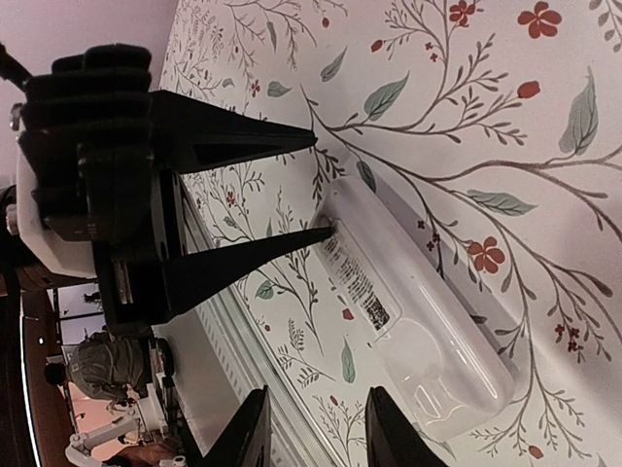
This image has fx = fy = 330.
Which sits closer to the camera, the spot at pixel (252, 424) or the narrow printed label located at (355, 282), in this frame? Answer in JSON.
Answer: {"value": "spot at pixel (252, 424)"}
Along the viewing direction, how far away is the spot at pixel (542, 284)? Use inches. Answer in JSON.
Answer: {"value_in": 4.0}
Give me the range from the camera to the spot at pixel (234, 213). Use inches. Answer in JSON.
Answer: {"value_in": 11.6}
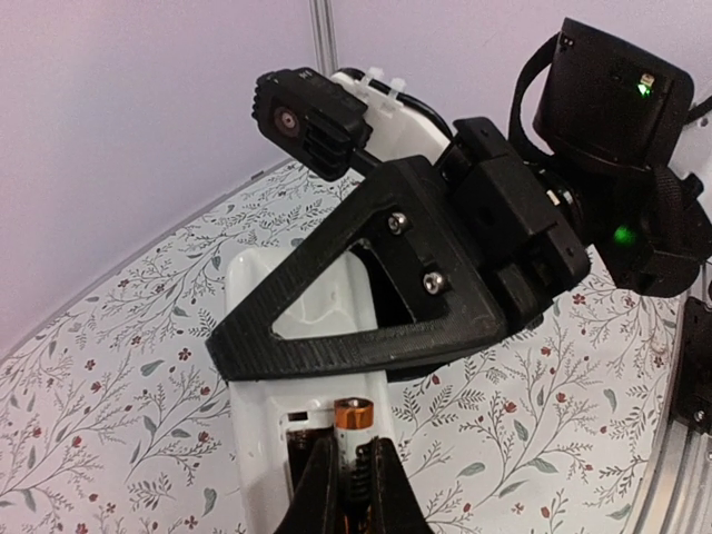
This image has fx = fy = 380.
Which sits closer to the camera, the remote located at (261, 438) or the spot at pixel (218, 443), in this frame? Answer in JSON.
Answer: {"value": "remote located at (261, 438)"}
Along the viewing direction, how far away is the spot at pixel (200, 165)? Use inches. Answer in JSON.
Answer: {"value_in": 24.1}
Give me the range from the camera to the spot at pixel (626, 318). Use inches. Answer in JSON.
Answer: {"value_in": 14.9}
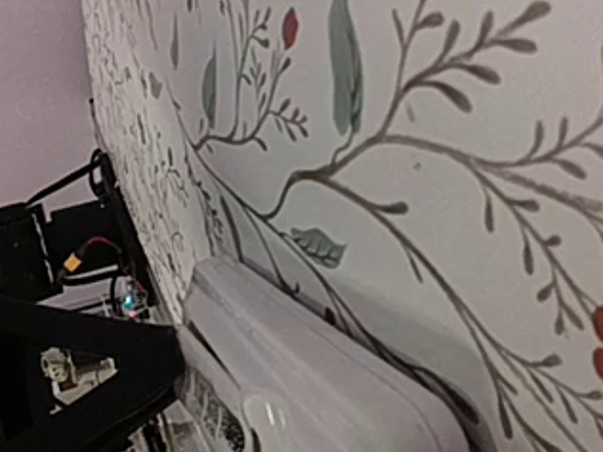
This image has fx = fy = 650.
Which sits closer to the camera, the remote located at (325, 435) or the spot at pixel (558, 311), in this frame? Answer in JSON.
Answer: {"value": "spot at pixel (558, 311)"}
Along the viewing direction, how far away is the spot at pixel (344, 176)? Use inches. Answer in JSON.
Answer: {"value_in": 4.5}
Give me the range from the camera to the spot at pixel (397, 134). Use inches. Answer in JSON.
Answer: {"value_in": 3.7}
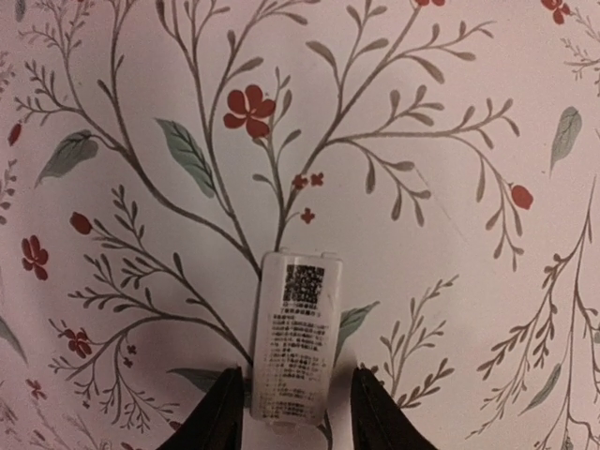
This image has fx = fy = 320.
Along the viewing direction, how far away is the small white battery cover located at (297, 323)? Use inches. Answer in JSON.
Answer: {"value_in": 3.6}
Give me the range from the camera to the spot at pixel (211, 21). Use inches. Answer in JSON.
Answer: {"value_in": 3.2}
